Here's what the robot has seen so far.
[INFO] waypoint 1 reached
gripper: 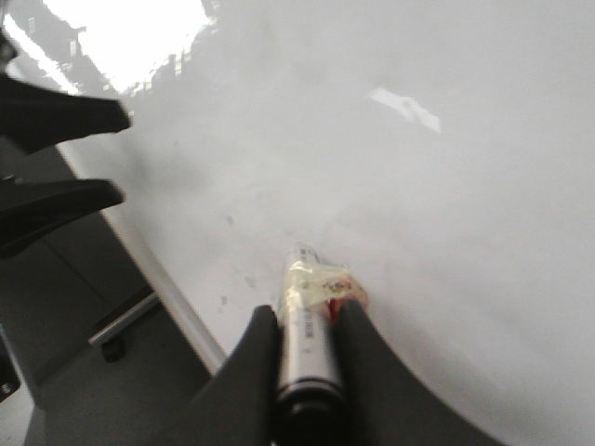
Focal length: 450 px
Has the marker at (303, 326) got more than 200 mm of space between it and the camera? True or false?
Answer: False
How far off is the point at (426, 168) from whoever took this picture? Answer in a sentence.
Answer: I'd say 217 mm.
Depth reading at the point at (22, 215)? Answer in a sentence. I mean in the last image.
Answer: That's 222 mm.
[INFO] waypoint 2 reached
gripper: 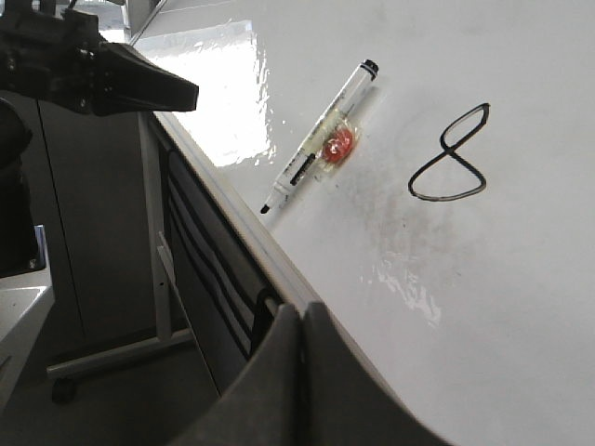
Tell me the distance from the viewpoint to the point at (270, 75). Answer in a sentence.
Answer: It's roughly 484 mm from the lens.
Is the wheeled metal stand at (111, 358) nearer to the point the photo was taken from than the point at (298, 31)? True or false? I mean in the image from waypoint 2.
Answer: False
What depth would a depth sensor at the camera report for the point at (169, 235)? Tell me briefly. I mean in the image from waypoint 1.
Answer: Maybe 366 mm.
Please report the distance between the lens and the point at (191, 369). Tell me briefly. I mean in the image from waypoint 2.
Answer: About 1296 mm from the camera.
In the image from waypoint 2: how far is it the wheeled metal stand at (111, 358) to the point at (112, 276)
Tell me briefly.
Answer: About 276 mm.
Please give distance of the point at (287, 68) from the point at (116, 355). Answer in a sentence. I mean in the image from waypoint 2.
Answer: It's about 1088 mm.
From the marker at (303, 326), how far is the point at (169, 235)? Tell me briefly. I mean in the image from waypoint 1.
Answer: Approximately 288 mm.
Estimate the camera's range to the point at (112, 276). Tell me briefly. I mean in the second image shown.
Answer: Estimated at 1141 mm.
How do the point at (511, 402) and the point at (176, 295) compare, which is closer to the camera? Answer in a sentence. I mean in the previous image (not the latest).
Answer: Pretty sure it's the point at (511, 402).
